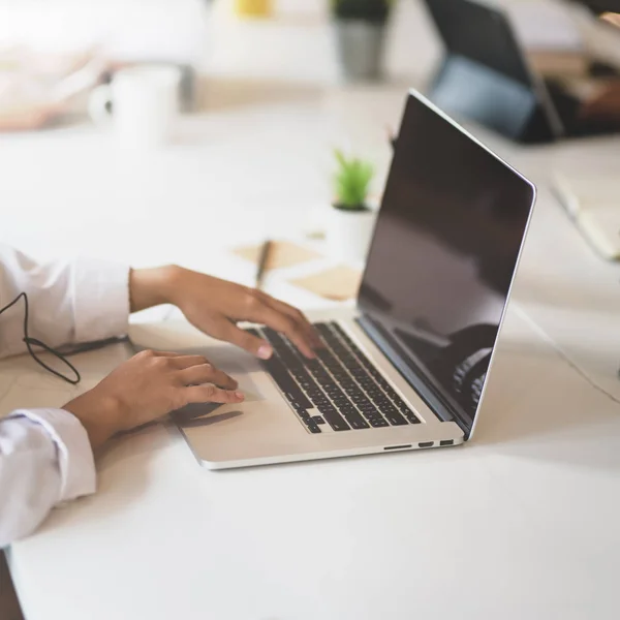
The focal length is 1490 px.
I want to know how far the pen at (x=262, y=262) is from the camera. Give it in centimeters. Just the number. 171.0
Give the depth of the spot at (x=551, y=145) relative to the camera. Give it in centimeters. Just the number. 216.0
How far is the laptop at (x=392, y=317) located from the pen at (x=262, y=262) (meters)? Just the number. 0.244
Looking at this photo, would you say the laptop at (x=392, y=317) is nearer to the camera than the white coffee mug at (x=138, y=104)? yep
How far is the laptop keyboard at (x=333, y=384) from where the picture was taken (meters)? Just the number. 1.424
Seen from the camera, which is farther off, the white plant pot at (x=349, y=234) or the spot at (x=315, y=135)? spot at (x=315, y=135)
